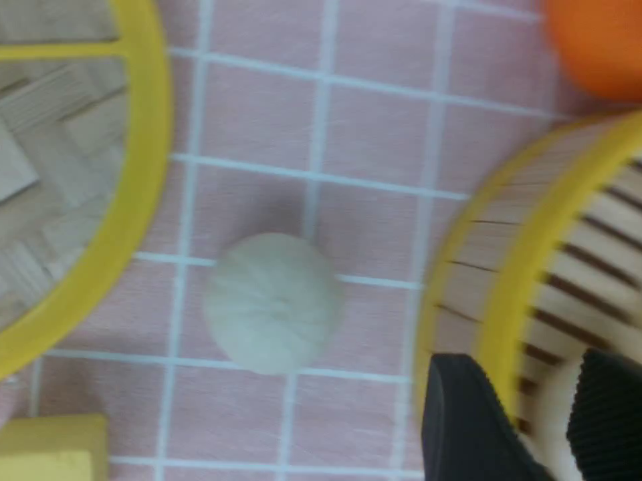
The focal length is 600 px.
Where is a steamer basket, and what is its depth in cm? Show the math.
Pixel: (584, 231)
Edge pixels: (502, 167), (626, 322)
Span in pixels = sqrt((626 - 502)^2 + (322 - 167)^2) = 198 px
Physical span ≈ 7.7 cm
Depth = focal length * physical span / span in pixels = 600 * 7.7 / 198 = 23.3 cm
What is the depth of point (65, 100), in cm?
20.0
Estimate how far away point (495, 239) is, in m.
0.211
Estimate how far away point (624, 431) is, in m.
0.102
